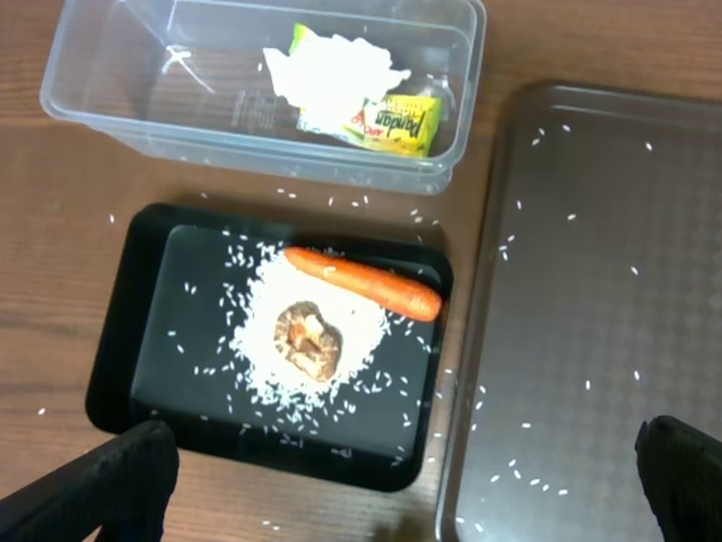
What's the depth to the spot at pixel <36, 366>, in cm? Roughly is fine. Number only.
46
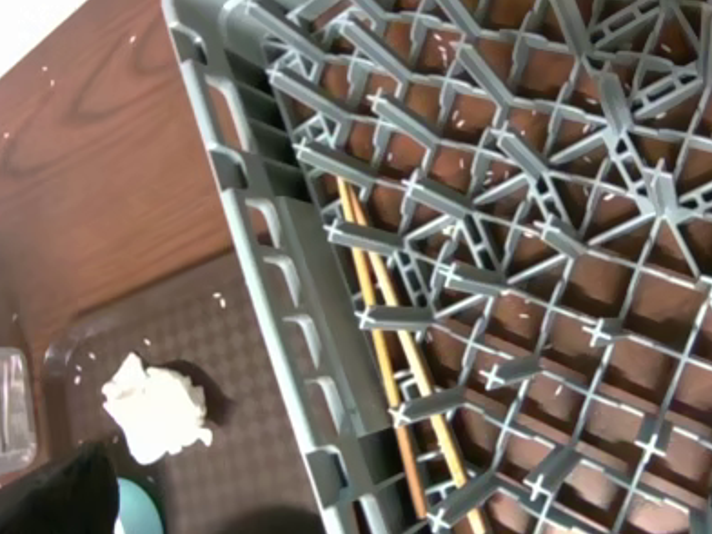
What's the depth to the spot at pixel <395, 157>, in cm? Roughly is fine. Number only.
41
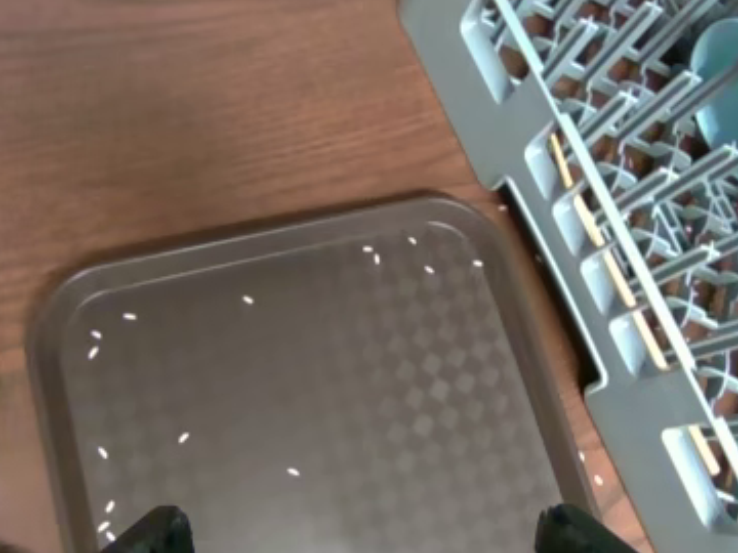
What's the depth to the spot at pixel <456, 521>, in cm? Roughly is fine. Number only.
40
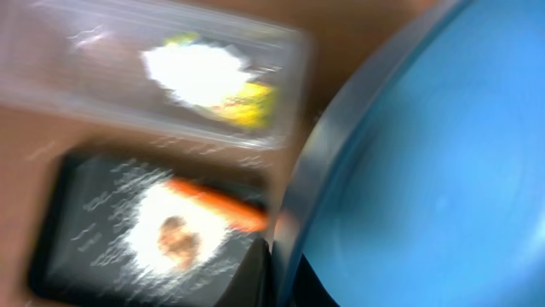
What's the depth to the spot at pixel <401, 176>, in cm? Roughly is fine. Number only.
10
